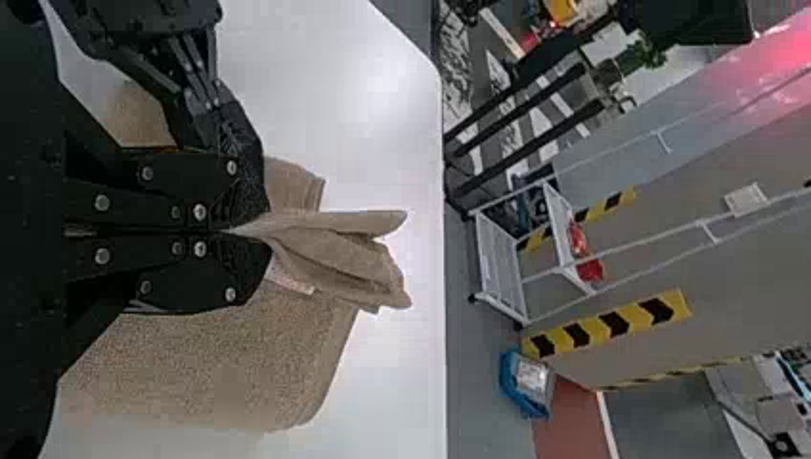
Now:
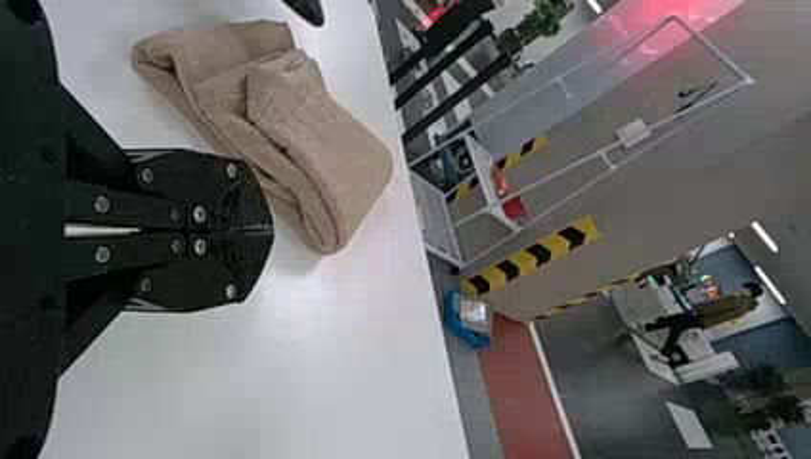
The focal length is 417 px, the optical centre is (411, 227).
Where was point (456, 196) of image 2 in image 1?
[527, 244]
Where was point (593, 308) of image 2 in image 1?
[678, 377]
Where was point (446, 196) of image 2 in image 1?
[517, 242]
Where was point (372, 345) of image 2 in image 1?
out of view
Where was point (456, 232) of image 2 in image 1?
[523, 286]
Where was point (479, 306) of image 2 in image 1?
[539, 372]
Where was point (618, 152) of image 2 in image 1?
[724, 224]
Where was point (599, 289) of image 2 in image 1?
[687, 369]
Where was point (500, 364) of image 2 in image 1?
[557, 437]
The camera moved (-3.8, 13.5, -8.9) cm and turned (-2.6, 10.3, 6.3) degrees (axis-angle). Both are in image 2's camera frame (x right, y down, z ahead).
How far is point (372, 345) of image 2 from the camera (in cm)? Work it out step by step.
In image 1: out of view, so can't triangulate
Depth ≈ 35.6 cm
